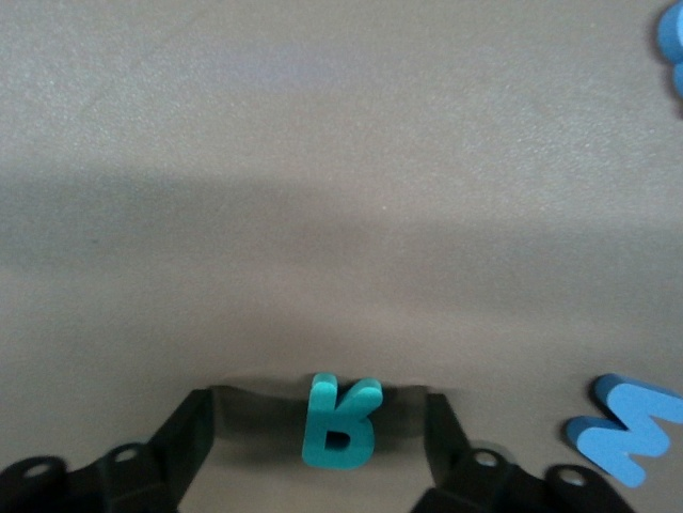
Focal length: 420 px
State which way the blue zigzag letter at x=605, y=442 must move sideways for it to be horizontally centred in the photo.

left

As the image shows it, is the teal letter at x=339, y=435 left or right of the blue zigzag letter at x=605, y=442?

left

